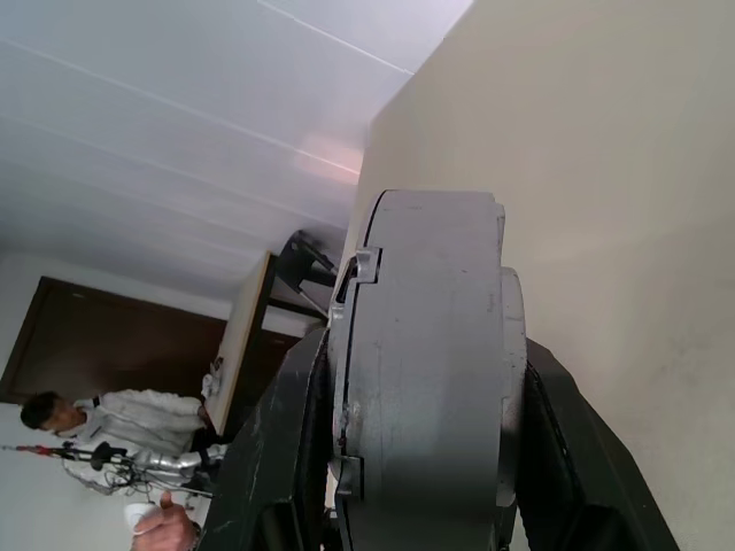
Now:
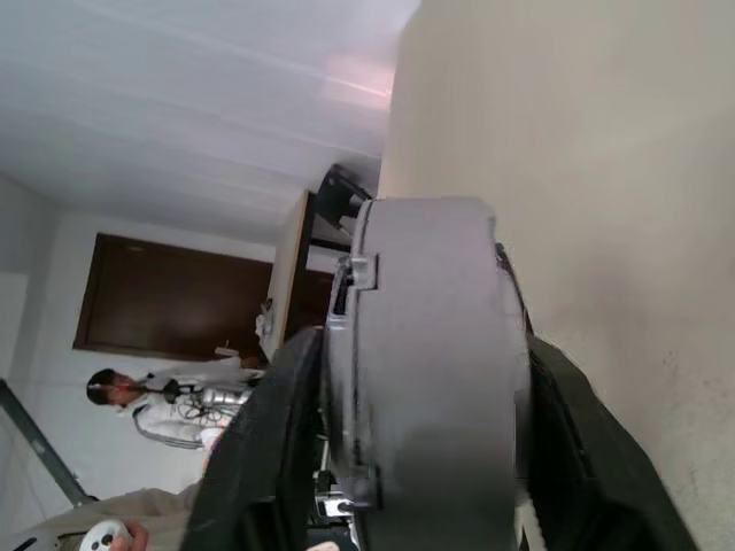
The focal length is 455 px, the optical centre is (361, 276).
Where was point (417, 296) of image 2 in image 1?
moved
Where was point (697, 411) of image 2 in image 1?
hidden
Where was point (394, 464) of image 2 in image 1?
moved
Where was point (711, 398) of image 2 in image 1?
hidden
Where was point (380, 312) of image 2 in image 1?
moved
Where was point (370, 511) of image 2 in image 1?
on the gripper
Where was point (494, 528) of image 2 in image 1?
on the gripper
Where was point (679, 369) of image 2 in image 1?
hidden
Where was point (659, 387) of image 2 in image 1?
hidden
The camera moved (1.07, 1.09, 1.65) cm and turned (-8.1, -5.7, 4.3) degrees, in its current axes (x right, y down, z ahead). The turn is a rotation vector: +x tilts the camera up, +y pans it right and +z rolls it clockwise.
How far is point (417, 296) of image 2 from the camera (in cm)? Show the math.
Match in image 1: it moved, so can't triangulate
Depth by eye ≈ 7.8 cm
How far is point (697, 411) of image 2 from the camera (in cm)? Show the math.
Match in image 1: hidden, so can't triangulate
Depth by eye ≈ 19.2 cm
